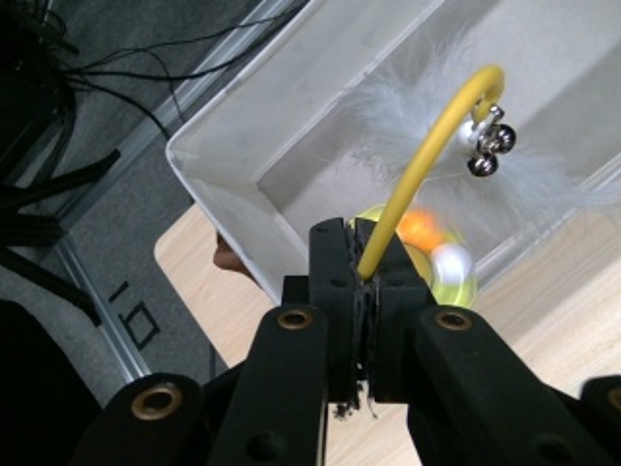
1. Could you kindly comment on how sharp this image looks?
The image is somewhat soft and grainy, with some blur around the orange part and the feathery material.
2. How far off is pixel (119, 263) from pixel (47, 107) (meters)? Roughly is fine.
0.6 meters
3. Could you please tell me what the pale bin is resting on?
A light wooden surface
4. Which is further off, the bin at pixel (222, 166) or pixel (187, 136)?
the bin at pixel (222, 166)
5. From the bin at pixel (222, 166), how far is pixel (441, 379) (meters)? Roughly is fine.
0.4 meters
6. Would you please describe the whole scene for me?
A black gripper holds a curved yellow rod with shiny silver balls and white feathery material near its end, over a pale bin on a light wooden surface. Behind the gripper's jaws is a yellow-green object with orange and white ball-like parts. To the left there is a grey carpeted floor with black cables and dark metal legs.
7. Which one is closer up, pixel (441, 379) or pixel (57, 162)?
pixel (441, 379)
